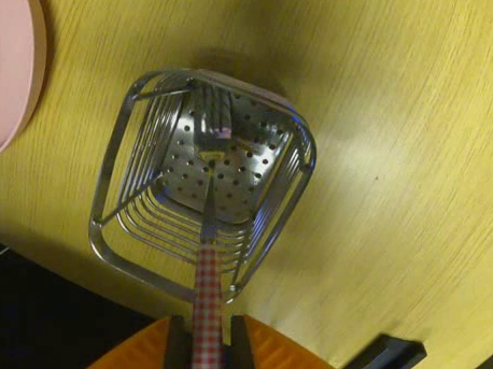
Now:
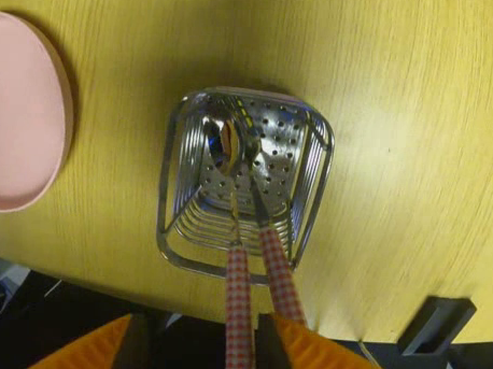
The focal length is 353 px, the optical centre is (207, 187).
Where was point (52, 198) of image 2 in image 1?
[8, 160]
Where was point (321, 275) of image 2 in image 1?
[273, 294]
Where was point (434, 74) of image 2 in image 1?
[446, 104]
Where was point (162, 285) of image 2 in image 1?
[103, 272]
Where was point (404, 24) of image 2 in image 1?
[427, 43]
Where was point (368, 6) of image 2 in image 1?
[392, 16]
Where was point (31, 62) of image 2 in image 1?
[13, 15]
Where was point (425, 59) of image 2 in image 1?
[441, 86]
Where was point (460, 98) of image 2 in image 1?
[467, 135]
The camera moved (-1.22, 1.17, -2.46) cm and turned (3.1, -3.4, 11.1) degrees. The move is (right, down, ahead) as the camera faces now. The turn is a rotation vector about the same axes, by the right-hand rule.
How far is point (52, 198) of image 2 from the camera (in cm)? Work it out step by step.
Match in image 1: (8, 160)
Lens distortion: too large to triangulate
Depth by eye ≈ 30.4 cm
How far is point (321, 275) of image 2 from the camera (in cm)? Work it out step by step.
Match in image 1: (273, 294)
Lens distortion: too large to triangulate
Depth by eye ≈ 27.3 cm
